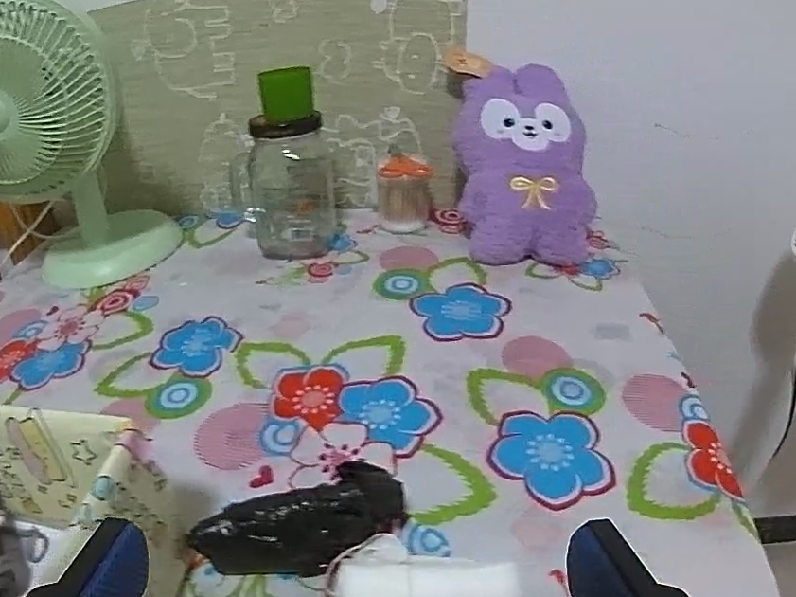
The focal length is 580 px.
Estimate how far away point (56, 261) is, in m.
0.599
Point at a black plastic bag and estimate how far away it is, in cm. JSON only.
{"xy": [305, 525], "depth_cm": 27.4}
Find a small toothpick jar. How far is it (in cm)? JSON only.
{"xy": [404, 193], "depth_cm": 59.3}
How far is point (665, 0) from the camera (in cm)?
49.2
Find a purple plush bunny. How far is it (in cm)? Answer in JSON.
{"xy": [522, 174], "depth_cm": 52.0}
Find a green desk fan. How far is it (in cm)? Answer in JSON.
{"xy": [30, 136], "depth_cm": 43.9}
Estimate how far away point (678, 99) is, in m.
0.559
